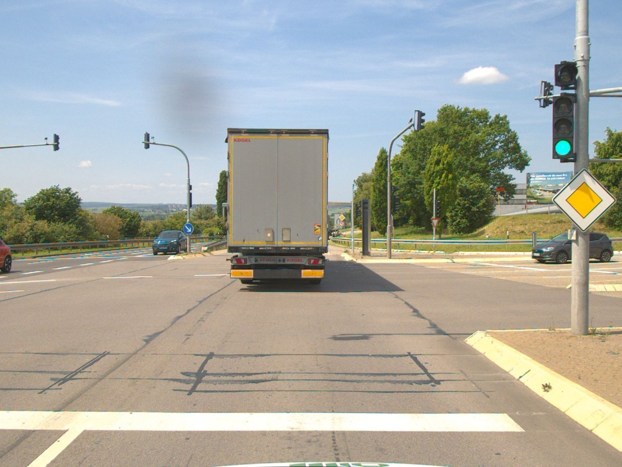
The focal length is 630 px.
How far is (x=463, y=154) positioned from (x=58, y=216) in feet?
138

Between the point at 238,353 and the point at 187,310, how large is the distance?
4.60 meters

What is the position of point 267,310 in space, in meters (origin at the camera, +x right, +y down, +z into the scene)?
(-0.86, 1.44, 12.29)

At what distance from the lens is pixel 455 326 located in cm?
1045

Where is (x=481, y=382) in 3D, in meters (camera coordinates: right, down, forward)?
(1.78, 1.49, 6.61)

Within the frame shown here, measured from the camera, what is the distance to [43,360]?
7.47 meters

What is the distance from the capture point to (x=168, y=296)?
14903mm

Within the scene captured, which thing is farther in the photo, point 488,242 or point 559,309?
point 488,242

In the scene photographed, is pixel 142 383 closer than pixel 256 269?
Yes

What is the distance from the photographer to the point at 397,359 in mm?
7700

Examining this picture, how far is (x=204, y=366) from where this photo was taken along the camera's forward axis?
7.25 m

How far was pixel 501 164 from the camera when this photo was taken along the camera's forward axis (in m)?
70.4

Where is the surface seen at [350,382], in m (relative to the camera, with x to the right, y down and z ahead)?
(0.40, 1.46, 6.48)

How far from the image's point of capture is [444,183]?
52.6m

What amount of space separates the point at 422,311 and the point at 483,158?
5939 cm

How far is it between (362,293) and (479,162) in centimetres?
5250

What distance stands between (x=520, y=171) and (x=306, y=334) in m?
61.8

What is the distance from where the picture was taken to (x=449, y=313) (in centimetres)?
1208

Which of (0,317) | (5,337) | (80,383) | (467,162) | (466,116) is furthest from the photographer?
(466,116)

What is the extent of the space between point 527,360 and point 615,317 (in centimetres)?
571

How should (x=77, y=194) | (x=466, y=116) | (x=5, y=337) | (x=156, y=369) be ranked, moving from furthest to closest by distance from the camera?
1. (x=466, y=116)
2. (x=77, y=194)
3. (x=5, y=337)
4. (x=156, y=369)

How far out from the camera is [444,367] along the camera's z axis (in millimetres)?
7136

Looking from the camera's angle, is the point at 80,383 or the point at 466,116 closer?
the point at 80,383
